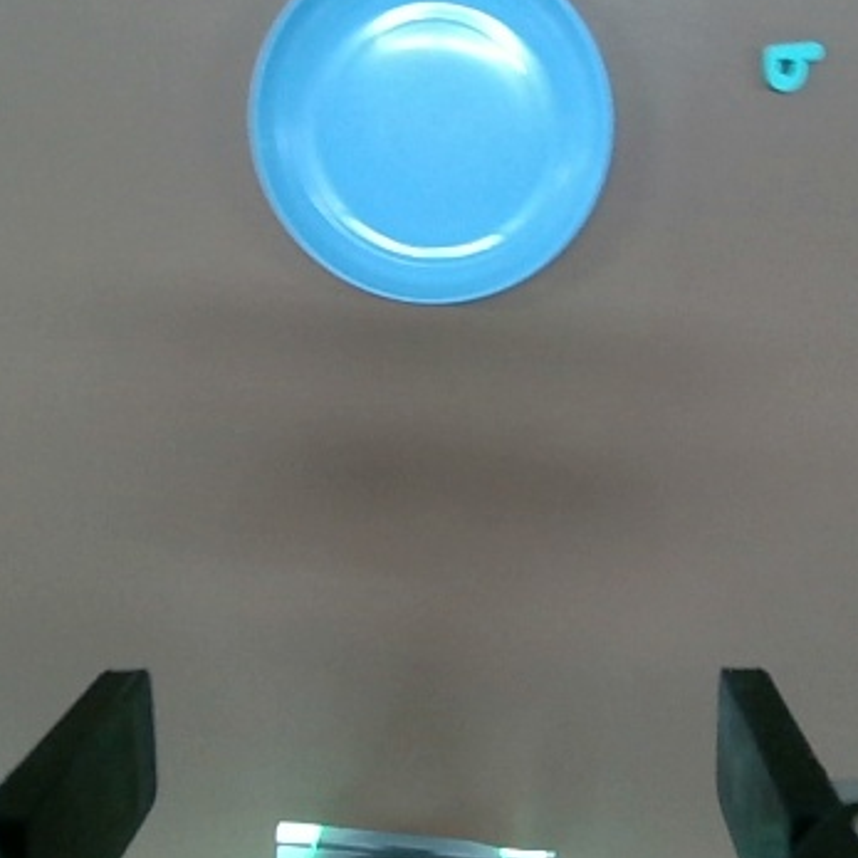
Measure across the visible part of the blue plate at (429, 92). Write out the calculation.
Physical size ≈ 19.8 cm
Edges: (250, 121), (611, 121)
Apparent size = 611 - 250 = 361 px
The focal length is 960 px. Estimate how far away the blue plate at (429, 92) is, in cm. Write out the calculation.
Distance from the camera = focal length · physical size / apparent size = 960 · 19.8 / 361 = 52.7 cm
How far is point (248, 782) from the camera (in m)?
0.656
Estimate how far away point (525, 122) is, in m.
0.542
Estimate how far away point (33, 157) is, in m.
0.552
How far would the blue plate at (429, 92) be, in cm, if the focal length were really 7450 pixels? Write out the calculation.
Distance from the camera = focal length · physical size / apparent size = 7450 · 19.8 / 361 = 408.6 cm
